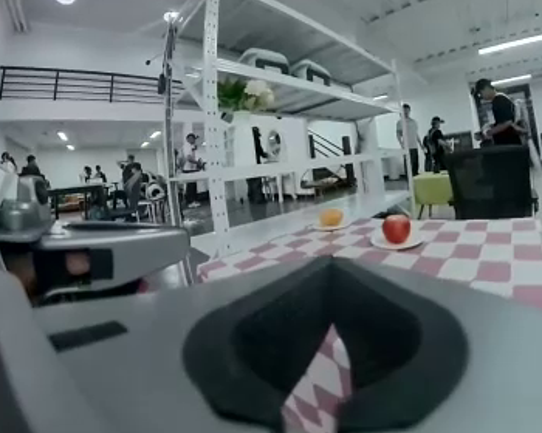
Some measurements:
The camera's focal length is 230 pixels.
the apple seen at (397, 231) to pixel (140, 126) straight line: 6.56 metres
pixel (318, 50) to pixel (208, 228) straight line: 2.96 metres
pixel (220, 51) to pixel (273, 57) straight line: 0.45 metres
